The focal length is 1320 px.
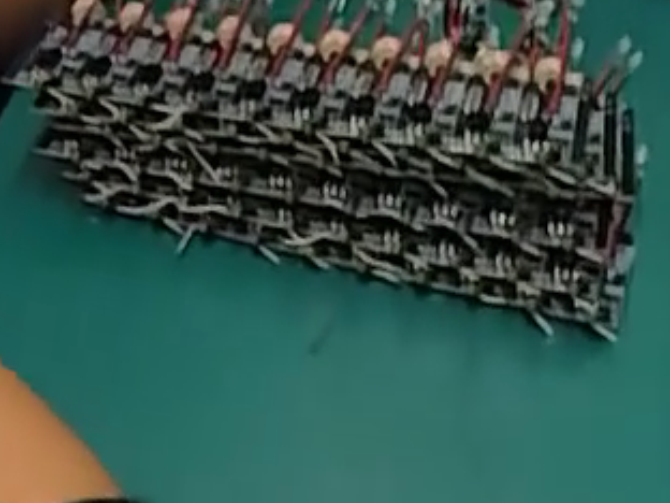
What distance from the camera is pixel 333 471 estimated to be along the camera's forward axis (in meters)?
0.378

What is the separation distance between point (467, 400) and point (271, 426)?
0.184 feet

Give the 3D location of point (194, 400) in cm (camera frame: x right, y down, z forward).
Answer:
(-4.0, 4.3, 37.7)

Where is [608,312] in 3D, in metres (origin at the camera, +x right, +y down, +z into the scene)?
(0.072, 0.016, 0.356)

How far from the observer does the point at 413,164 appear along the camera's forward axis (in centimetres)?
36.2

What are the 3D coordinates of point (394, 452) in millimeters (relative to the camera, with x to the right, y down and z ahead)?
(16, 56, 372)

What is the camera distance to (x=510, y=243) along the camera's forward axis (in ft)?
1.184

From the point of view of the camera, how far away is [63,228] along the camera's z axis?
38.6 centimetres

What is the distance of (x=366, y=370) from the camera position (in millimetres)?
367

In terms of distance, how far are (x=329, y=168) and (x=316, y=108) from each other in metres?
0.017

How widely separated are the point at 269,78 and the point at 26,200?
0.081 m

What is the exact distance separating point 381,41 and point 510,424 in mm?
116

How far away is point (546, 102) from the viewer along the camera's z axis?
1.231ft

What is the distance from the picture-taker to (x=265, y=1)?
15.86 inches

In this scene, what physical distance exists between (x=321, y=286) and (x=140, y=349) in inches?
2.15

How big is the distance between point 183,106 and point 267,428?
95 mm

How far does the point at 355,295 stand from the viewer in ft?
1.218

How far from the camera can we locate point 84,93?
0.371 m
